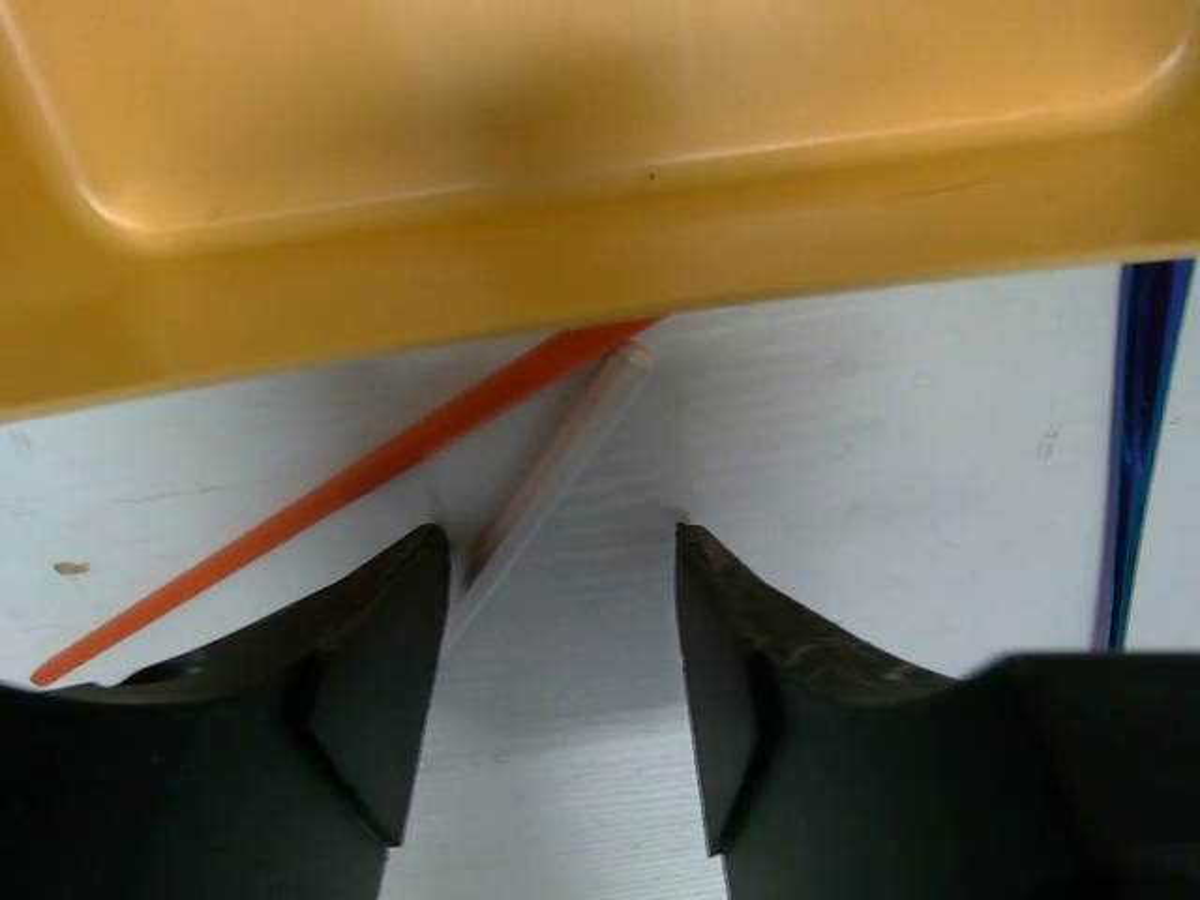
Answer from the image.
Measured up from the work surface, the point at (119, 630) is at 0 inches.
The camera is 5 inches above the work surface.
